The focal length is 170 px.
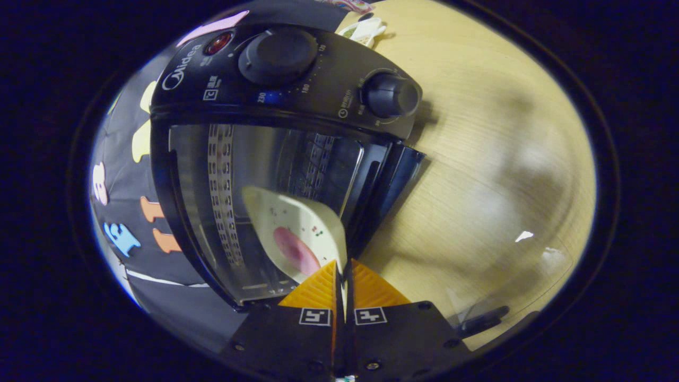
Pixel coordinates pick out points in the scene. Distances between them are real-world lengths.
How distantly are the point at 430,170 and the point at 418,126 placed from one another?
54 millimetres

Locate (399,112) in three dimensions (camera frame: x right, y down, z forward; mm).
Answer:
(35, -57, 89)

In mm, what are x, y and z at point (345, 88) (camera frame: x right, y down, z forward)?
(2, -69, 80)

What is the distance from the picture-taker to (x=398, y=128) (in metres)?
0.123

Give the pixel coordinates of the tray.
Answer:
(297, 223)

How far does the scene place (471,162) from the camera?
10.9 cm

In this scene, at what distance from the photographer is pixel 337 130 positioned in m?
0.100

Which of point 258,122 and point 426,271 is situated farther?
point 426,271

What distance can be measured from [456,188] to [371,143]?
86 mm

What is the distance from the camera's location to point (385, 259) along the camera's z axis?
204mm

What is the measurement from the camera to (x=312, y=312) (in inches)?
2.42

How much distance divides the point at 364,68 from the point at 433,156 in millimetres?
107

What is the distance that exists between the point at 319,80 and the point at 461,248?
18.1 cm

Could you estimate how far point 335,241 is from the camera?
12.7cm

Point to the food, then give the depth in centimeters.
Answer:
(297, 249), 19.5 centimeters

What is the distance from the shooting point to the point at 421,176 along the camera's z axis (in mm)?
152

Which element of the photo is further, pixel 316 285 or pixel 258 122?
pixel 316 285

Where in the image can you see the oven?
(276, 132)

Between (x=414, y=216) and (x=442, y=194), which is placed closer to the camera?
(x=442, y=194)

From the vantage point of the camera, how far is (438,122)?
129 mm
